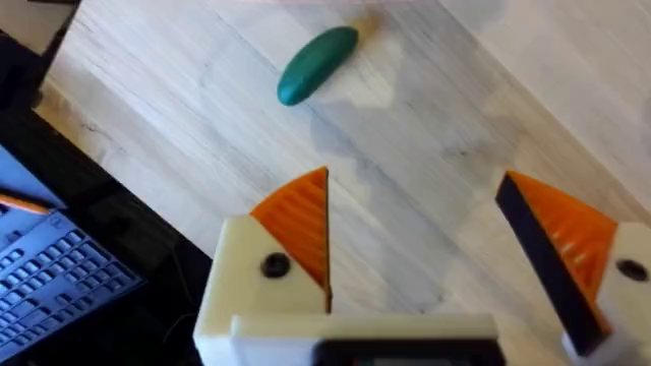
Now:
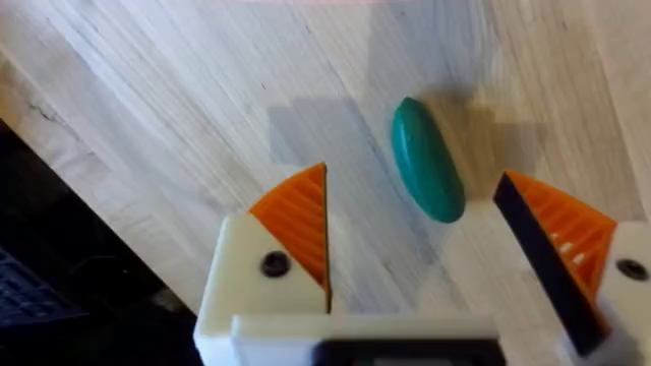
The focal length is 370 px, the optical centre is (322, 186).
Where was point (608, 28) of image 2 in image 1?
out of view
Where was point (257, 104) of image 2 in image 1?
[209, 80]
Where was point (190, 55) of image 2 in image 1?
[163, 61]
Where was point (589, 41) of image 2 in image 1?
out of view
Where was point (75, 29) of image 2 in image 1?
[98, 68]
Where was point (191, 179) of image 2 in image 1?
[183, 146]
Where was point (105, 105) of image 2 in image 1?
[122, 110]
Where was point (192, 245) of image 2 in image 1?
[195, 196]
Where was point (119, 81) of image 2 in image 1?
[127, 92]
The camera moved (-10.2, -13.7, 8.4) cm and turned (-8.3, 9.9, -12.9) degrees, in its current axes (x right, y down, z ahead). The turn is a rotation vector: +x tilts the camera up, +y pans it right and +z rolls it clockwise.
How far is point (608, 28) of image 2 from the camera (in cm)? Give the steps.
Same point in image 1: out of view, so can't triangulate
Depth ~ 22.0 cm
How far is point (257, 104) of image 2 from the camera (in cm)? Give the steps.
Same point in image 1: (209, 80)
Lens distortion: small
With the camera's turn undone = (209, 80) rotated by (8.3, -9.9, 12.9) degrees = (163, -24)
Parallax in y = -24 - 104 = -128 px
Pixels from centre = -24 - 186 = -210 px
Depth = (focal length * move down - pixels from centre * move ahead) / parallax = (370 * (-13.7) - (-210) * 8.4) / (-128) = (-5069 - (-1764)) / (-128) = -3305 / (-128) = 25.8 cm
